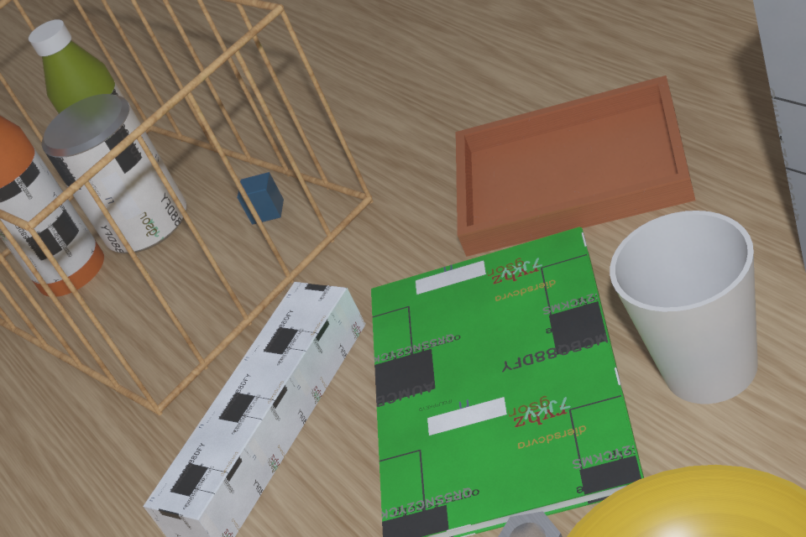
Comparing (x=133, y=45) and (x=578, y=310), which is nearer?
(x=578, y=310)

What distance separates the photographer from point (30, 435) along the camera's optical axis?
928 millimetres

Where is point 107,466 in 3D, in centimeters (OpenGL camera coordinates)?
(-19.8, -13.3, -87.8)

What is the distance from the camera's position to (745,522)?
0.664m

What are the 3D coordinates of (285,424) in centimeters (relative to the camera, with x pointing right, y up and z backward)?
(-7.4, -9.9, -82.6)

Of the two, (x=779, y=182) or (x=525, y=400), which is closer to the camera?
(x=525, y=400)

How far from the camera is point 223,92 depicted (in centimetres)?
118.7

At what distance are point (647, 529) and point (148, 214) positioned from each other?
0.509 metres

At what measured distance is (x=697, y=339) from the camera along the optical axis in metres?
0.698

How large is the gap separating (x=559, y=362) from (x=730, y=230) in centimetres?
13.8

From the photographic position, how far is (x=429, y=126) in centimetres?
103.8

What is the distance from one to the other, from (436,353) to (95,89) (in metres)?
0.387

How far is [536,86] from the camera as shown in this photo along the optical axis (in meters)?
1.029

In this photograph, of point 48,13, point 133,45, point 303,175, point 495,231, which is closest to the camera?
point 495,231

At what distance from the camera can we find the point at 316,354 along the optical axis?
84.7cm

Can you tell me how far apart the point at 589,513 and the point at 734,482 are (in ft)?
0.245

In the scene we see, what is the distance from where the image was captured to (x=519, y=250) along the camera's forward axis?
2.888 ft

